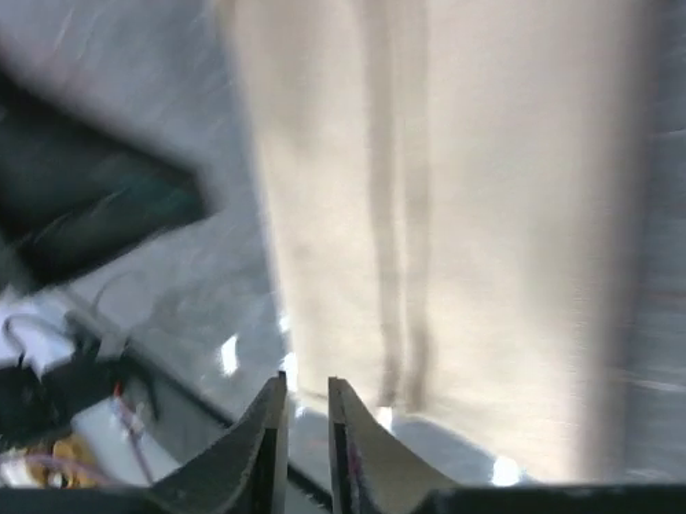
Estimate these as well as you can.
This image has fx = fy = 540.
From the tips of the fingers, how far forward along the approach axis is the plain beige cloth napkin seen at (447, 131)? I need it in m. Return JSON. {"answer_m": 0.096}
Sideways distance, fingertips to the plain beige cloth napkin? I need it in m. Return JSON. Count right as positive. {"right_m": 0.051}
